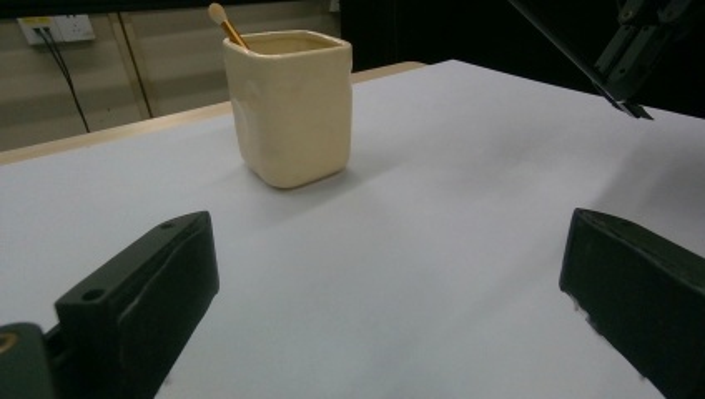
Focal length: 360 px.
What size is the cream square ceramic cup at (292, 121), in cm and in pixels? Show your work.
Physical span: about 13.5 cm
Edge pixels: (286, 32), (298, 185)
Span in pixels = sqrt((298 - 286)^2 + (185 - 32)^2) = 153 px
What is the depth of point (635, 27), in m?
0.227
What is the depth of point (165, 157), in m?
0.350
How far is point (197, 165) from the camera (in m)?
0.339
